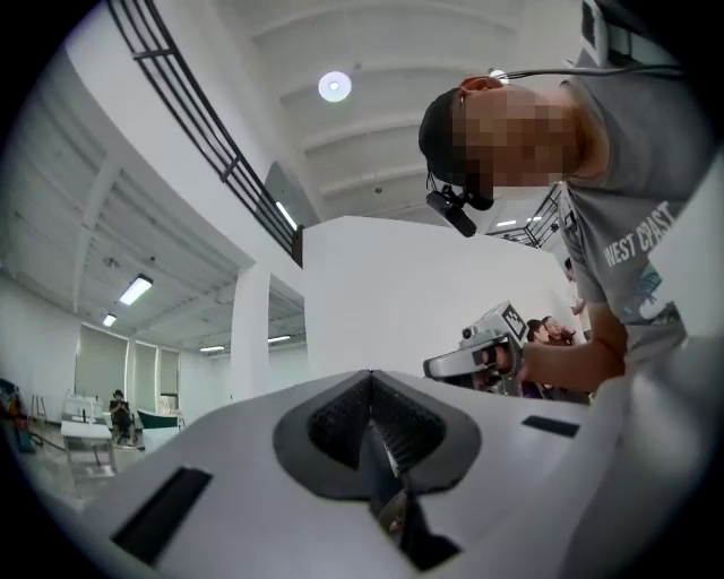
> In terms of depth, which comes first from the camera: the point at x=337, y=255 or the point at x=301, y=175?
The point at x=337, y=255.
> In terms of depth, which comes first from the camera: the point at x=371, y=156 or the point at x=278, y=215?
The point at x=278, y=215.
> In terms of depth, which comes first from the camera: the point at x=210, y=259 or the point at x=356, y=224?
The point at x=210, y=259.
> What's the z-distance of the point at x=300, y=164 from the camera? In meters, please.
3.46 m.
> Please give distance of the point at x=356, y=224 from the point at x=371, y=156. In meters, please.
3.34 m.
